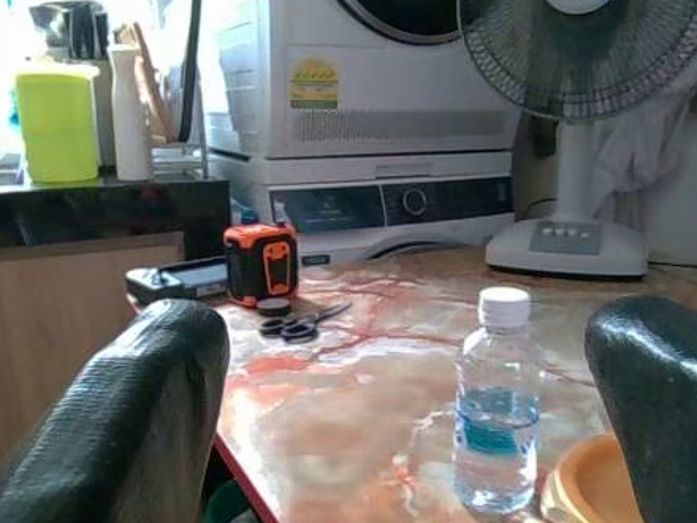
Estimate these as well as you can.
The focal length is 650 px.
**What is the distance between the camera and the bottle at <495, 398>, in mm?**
roughly 377 millimeters

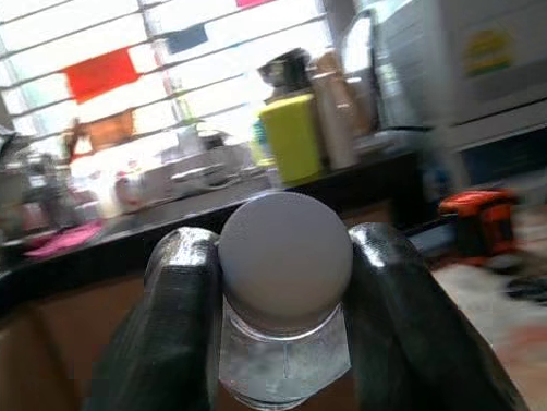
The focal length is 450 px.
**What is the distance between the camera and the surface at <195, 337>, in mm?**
roughly 62 millimeters

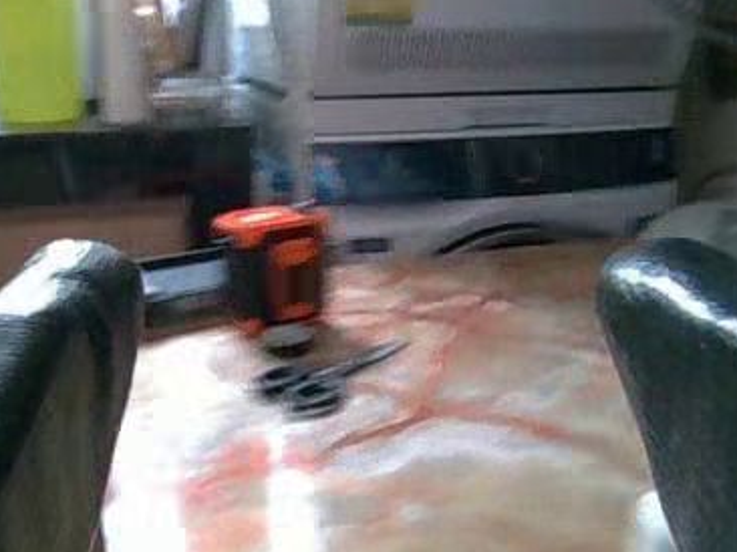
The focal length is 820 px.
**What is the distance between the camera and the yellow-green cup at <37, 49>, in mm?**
roughly 1032 millimeters

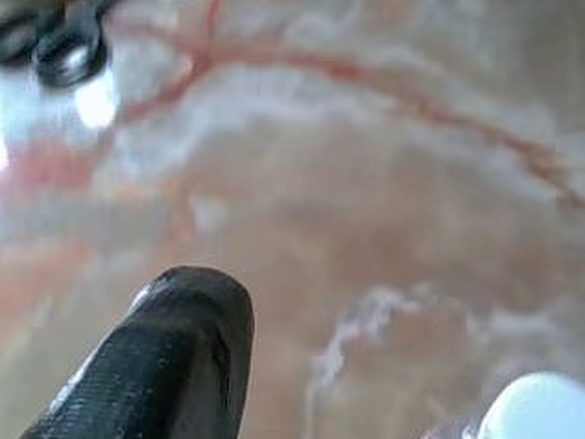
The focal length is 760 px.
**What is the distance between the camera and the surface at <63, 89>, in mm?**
roughly 420 millimeters

